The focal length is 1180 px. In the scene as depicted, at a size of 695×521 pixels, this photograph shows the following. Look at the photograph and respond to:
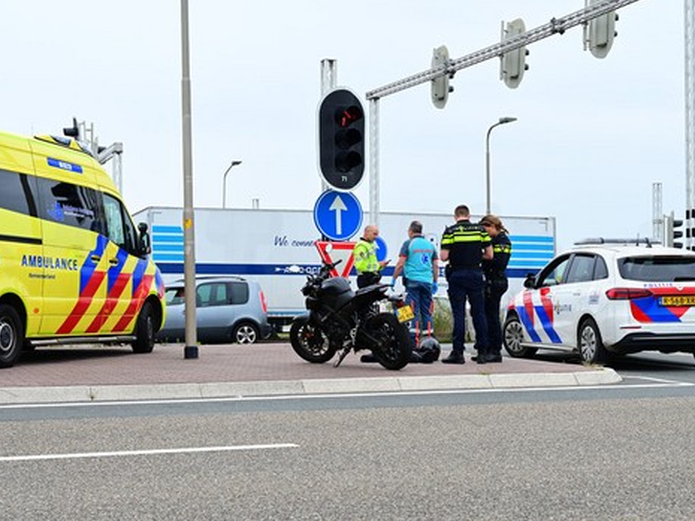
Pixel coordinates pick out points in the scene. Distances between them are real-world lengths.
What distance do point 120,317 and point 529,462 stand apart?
998 centimetres

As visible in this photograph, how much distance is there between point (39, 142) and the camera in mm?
14606

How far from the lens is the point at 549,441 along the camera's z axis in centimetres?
815

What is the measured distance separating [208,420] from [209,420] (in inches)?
0.5

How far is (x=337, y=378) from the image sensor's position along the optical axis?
40.9 feet

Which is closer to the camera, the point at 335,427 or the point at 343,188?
the point at 335,427

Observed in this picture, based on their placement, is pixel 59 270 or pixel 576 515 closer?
pixel 576 515

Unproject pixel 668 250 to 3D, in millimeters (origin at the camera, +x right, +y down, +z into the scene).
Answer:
(4317, -139, 16036)

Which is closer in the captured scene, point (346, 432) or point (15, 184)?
point (346, 432)

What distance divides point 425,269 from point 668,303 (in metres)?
3.17

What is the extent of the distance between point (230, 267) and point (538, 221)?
31.7 ft

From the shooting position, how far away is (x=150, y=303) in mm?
17457

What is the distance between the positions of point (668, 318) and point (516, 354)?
135 inches

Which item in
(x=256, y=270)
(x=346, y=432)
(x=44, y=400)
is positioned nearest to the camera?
(x=346, y=432)

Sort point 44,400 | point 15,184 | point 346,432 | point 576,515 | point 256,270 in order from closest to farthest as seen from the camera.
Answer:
point 576,515
point 346,432
point 44,400
point 15,184
point 256,270

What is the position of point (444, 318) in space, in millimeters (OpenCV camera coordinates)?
(2045, 1229, 24967)

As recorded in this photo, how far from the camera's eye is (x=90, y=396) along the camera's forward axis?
36.9 feet

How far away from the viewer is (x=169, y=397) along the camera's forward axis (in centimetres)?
1144

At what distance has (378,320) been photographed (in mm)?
13681

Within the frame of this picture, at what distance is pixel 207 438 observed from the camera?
322 inches

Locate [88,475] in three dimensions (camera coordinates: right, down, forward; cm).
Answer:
(-145, 121, 658)

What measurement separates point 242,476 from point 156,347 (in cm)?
1339

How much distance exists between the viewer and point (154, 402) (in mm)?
10971
